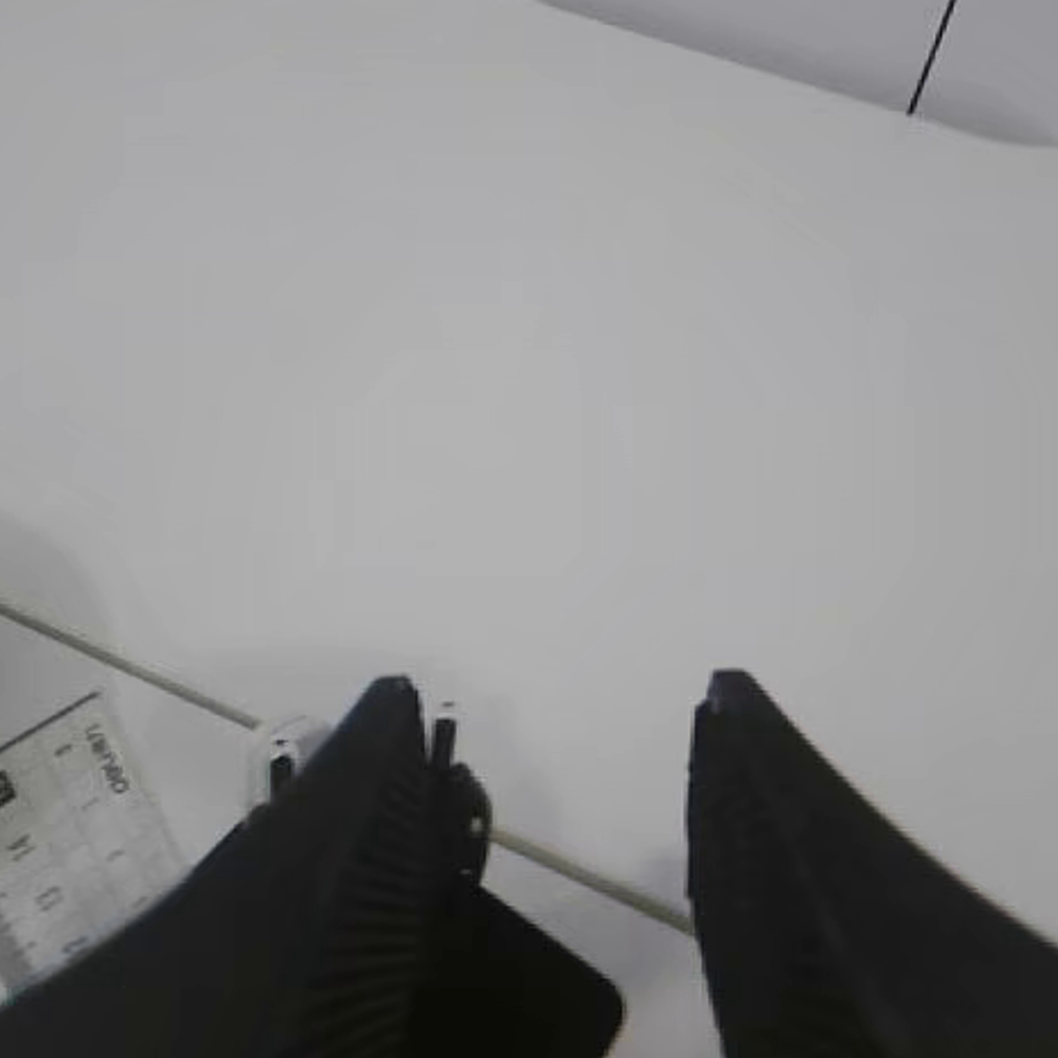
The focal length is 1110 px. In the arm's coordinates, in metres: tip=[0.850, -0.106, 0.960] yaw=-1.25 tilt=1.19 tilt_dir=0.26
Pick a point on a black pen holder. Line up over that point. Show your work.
Black pen holder: pixel (518, 995)
Where the gripper would land: (453, 1017)
Offset right in the picture ≈ 0.010 m
Offset up in the picture ≈ 0.003 m
Picture right, in the arm's axes = (cos(yaw), sin(yaw)) = (cos(-1.25), sin(-1.25)) = (0.315, -0.949)
Picture up, in the arm's axes = (-sin(yaw), cos(yaw)) = (0.949, 0.315)
Move = offset right · picture right + offset up · picture up = 0.010 · (0.315, -0.949) + 0.003 · (0.949, 0.315) = (0.006, -0.009) m
New position = tip + move = (0.850, -0.106) + (0.006, -0.009) = (0.856, -0.115) m
Length of the move = √(0.006² + (-0.009)²) = 0.011 m
Lined up before moving (within 0.02 m)? 0.011 < 0.02, so yes
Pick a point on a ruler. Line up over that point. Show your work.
Ruler: pixel (51, 859)
Where the gripper would land: (453, 1017)
Offset right in the picture ≈ -0.064 m
Offset up in the picture ≈ 0.010 m
Picture right, in the arm's axes = (cos(yaw), sin(yaw)) = (cos(-1.25), sin(-1.25)) = (0.315, -0.949)
Picture up, in the arm's axes = (-sin(yaw), cos(yaw)) = (0.949, 0.315)
Move = offset right · picture right + offset up · picture up = -0.064 · (0.315, -0.949) + 0.010 · (0.949, 0.315) = (-0.011, 0.064) m
New position = tip + move = (0.850, -0.106) + (-0.011, 0.064) = (0.839, -0.042) m
Length of the move = √((-0.011)² + 0.064²) = 0.065 m
Lined up before moving (within 0.02 m)? 0.065 ≥ 0.02, so no
